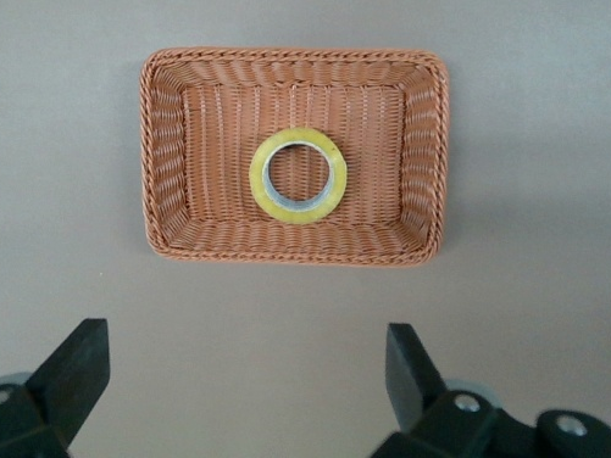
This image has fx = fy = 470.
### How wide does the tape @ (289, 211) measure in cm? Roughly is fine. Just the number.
11

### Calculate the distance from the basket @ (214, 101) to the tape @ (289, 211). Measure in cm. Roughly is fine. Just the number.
17

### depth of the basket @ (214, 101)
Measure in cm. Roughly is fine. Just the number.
59

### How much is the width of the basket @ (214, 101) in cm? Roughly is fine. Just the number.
24

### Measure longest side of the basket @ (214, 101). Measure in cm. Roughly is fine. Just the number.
34

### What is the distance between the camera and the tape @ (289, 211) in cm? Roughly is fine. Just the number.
56

